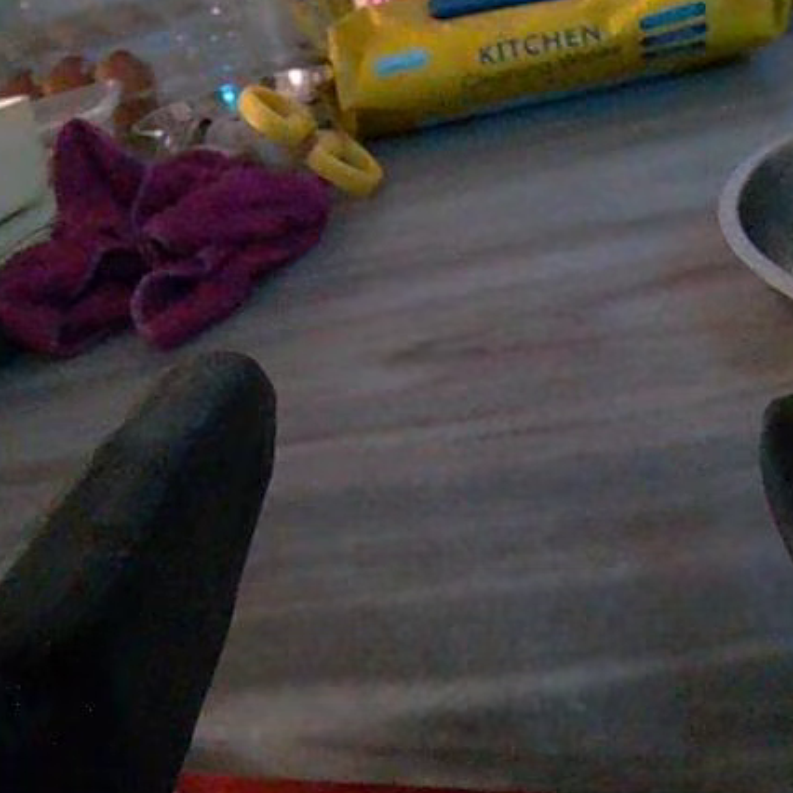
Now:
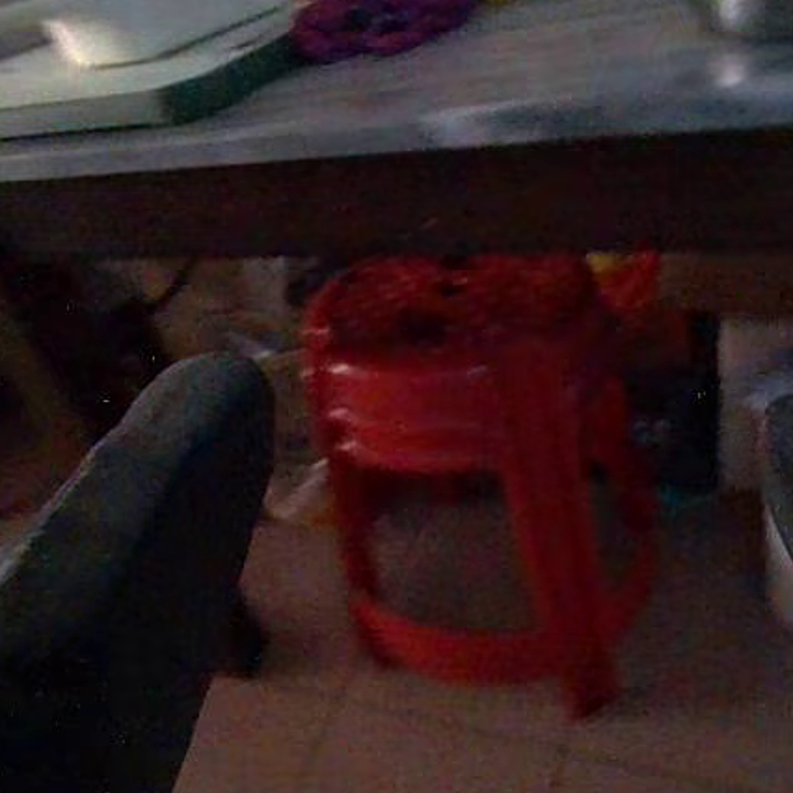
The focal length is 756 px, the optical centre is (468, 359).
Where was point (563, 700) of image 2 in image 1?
out of view
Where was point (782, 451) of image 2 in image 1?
on the gripper
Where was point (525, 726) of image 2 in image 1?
out of view
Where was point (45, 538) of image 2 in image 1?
on the gripper
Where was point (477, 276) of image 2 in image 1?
hidden
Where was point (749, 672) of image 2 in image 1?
out of view
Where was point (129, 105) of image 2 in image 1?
out of view
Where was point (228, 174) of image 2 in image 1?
out of view
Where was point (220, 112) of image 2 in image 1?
out of view
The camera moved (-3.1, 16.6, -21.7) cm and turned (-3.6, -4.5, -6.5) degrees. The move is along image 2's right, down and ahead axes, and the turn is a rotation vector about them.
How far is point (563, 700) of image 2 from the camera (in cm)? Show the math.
In image 1: out of view, so can't triangulate
Depth: about 87.5 cm
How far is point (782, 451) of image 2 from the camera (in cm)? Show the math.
In image 1: it moves with the camera, so can't triangulate
Depth: about 9.7 cm
